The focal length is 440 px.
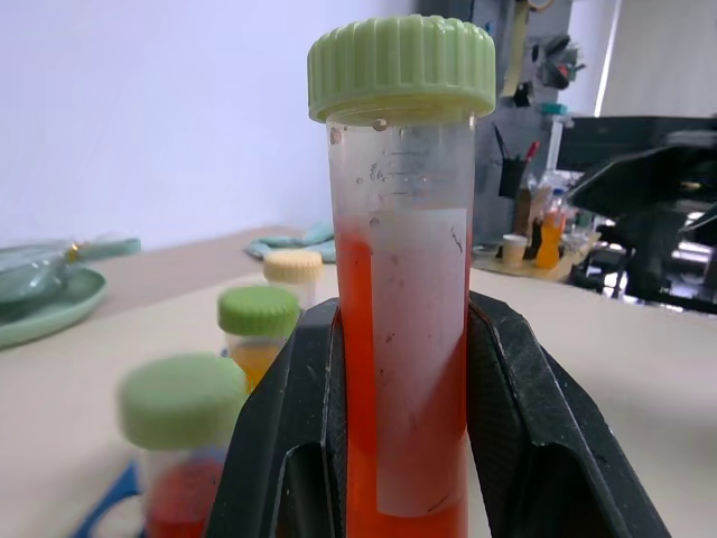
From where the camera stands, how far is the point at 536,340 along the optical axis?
0.243ft

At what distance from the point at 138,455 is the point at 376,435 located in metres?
0.083

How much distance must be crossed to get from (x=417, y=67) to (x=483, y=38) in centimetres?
1.4

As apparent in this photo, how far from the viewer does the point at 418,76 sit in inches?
2.66

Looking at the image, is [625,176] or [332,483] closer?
[332,483]

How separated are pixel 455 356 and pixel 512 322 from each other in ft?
0.039

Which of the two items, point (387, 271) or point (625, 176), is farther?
point (625, 176)

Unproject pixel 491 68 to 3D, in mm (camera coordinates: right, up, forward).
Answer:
(23, 35, 75)

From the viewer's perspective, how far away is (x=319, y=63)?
0.074m

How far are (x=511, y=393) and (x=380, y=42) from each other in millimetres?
55

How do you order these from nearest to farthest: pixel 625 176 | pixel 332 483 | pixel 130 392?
pixel 332 483 < pixel 130 392 < pixel 625 176

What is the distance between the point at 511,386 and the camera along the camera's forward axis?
0.211ft

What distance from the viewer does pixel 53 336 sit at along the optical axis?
0.399m

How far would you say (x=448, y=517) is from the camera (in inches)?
3.49

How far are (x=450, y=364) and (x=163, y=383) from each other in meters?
0.086

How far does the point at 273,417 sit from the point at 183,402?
71mm

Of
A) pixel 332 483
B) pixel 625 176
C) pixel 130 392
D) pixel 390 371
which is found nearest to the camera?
pixel 332 483

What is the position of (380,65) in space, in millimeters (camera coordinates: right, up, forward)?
(4, 32, 68)

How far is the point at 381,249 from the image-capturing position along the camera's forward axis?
3.04 inches

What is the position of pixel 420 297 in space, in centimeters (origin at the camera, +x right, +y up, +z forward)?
(1.1, -0.4, 7.7)

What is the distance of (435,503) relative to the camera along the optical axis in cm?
8.6

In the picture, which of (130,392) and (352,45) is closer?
(352,45)

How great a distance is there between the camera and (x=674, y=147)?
0.689ft
